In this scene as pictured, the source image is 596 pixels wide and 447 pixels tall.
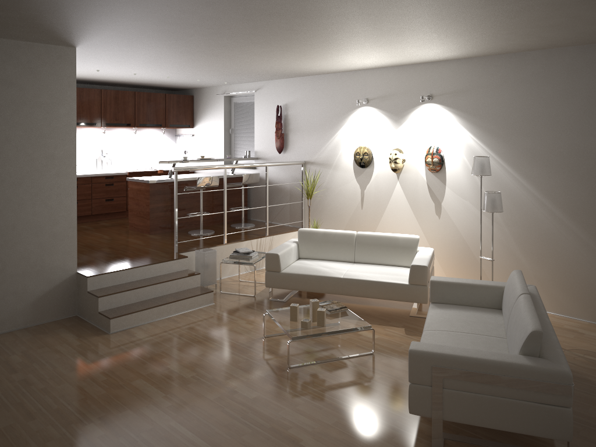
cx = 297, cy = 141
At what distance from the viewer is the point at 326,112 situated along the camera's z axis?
24.8 ft

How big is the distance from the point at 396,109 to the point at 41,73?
4196 millimetres

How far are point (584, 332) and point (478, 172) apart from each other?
5.85ft

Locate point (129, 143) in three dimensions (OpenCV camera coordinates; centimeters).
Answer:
(-318, 3, 963)

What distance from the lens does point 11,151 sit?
4.89m

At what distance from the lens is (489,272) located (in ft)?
19.2

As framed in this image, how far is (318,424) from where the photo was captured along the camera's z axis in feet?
10.9

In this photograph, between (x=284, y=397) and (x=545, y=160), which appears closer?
(x=284, y=397)

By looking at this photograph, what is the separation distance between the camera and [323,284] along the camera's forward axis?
546cm

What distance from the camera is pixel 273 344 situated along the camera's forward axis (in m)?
4.58

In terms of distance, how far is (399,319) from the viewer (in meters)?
5.23

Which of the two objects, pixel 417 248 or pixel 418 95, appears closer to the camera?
pixel 417 248

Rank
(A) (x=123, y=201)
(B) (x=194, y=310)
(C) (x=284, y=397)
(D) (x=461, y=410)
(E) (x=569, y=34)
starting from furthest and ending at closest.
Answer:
(A) (x=123, y=201)
(B) (x=194, y=310)
(E) (x=569, y=34)
(C) (x=284, y=397)
(D) (x=461, y=410)

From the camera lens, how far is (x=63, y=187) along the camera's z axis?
525 centimetres

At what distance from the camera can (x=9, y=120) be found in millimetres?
4876

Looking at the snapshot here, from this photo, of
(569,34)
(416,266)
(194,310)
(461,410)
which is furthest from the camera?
(194,310)

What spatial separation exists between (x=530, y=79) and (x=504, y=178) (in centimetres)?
112

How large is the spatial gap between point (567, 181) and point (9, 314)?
18.7 feet

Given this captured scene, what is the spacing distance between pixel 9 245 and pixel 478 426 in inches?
170

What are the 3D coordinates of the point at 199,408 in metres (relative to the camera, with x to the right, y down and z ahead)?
(-0.68, 1.84, 3.51)

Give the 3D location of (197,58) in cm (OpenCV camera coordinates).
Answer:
(-120, -99, 605)

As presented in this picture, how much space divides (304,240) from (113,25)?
333 cm
